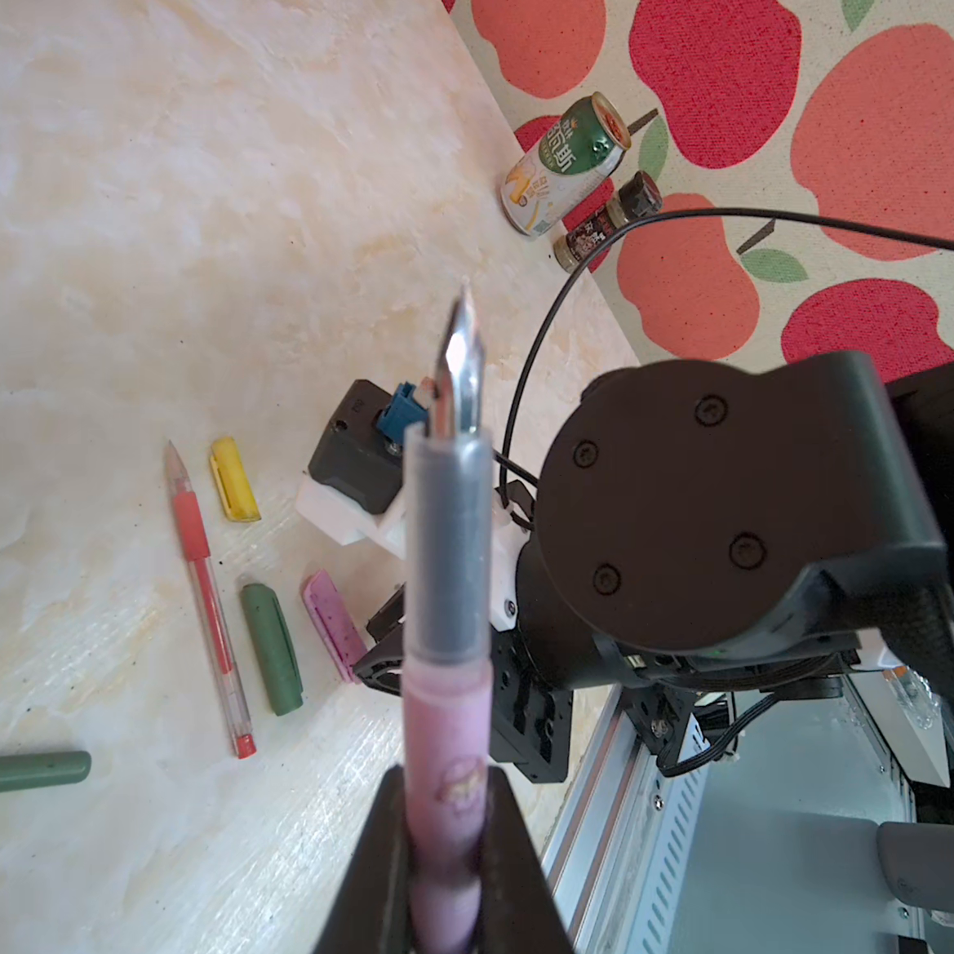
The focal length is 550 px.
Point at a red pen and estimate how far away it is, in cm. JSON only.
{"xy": [184, 501], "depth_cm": 25.2}
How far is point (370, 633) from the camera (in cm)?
28.7
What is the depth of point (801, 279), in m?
0.586
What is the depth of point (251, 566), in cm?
27.2
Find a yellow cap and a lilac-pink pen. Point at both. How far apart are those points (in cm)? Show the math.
Yellow cap: at (232, 484), depth ~ 27.0 cm
Lilac-pink pen: at (445, 743), depth ~ 6.8 cm
Offset across the image ~ 10.6 cm
Depth offset = 27.0 - 6.8 = 20.2 cm
Total distance = sqrt(offset across the image**2 + depth offset**2) = sqrt(10.6**2 + 20.2**2) = 22.8 cm
